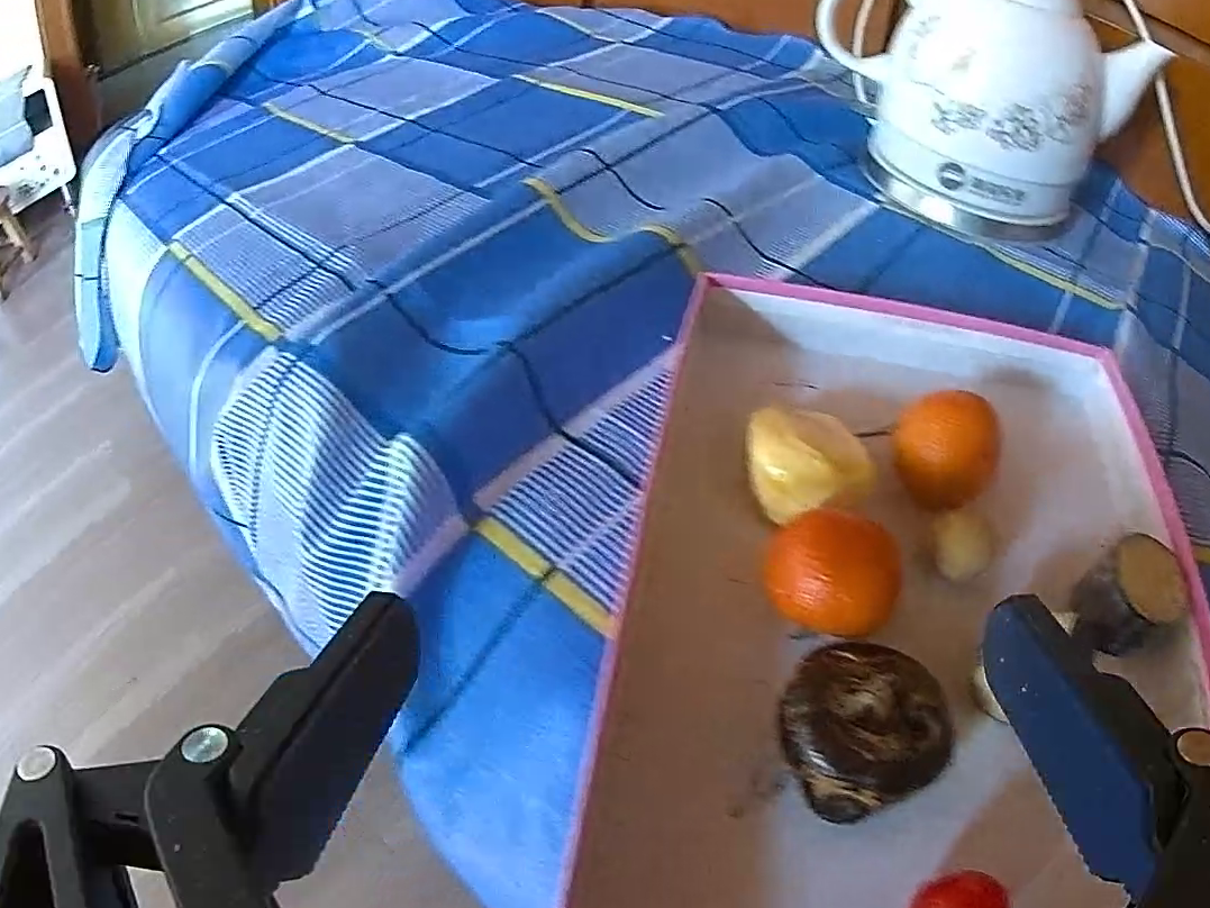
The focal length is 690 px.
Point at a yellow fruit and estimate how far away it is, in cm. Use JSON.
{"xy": [808, 462], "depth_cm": 20.9}
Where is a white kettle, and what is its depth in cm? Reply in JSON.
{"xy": [1001, 91], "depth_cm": 34.1}
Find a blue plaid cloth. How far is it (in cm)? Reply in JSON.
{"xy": [390, 259], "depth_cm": 31.4}
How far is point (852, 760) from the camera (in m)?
0.147
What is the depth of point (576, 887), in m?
0.120
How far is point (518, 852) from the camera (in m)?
0.155
